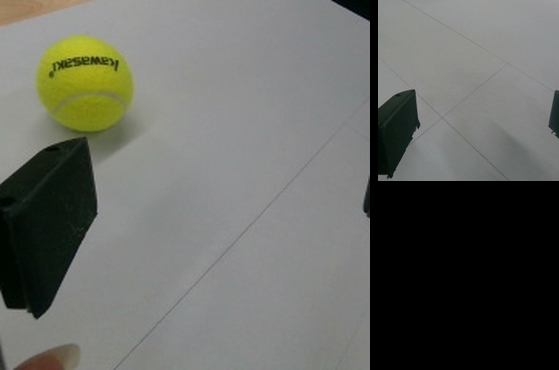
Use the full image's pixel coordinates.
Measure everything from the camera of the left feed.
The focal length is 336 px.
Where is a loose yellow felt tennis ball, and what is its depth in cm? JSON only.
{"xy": [83, 80], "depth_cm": 21.4}
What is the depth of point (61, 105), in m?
0.220
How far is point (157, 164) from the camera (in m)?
0.254
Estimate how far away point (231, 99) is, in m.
0.316
